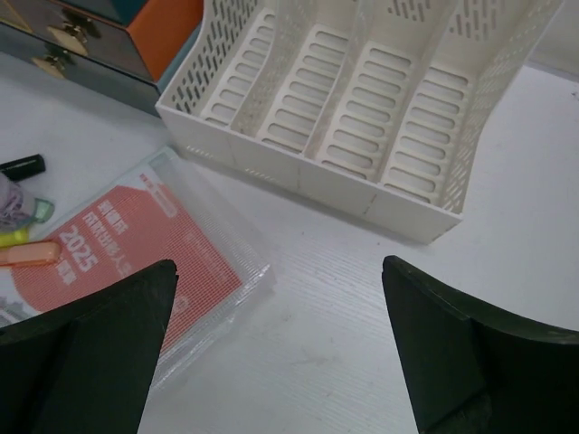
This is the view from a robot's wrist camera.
Express the brass knob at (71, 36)'s location in a fingertip-centered frame whose axes match the camera (x right, y down, z forward). Units: m.
-0.208, -0.196, 0.192
